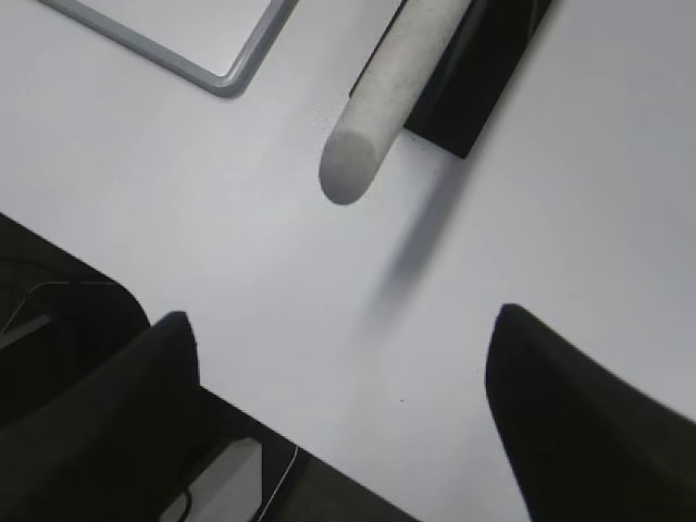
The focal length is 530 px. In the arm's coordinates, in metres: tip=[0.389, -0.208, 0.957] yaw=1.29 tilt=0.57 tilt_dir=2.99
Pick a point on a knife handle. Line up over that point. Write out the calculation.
Knife handle: at (386, 98)
Spot straight below the gripper: (367, 329)
Offset right in the image: about 0.011 m
Offset up in the image: about 0.073 m
Image right, in the arm's axes = (cos(yaw), sin(yaw)) = (cos(1.29), sin(1.29)) = (0.277, 0.961)
Image up, in the arm's axes = (-sin(yaw), cos(yaw)) = (-0.961, 0.277)
Move = offset right * image right + offset up * image up = 0.011 * (0.277, 0.961) + 0.073 * (-0.961, 0.277) = (-0.067, 0.031) m
Goal = tip + move = (0.389, -0.208) + (-0.067, 0.031) = (0.322, -0.177) m
Length of the move = sqrt((-0.067)^2 + 0.031^2) = 0.074 m
Already lined up (within 0.02 m)? 0.074 >= 0.02, so no
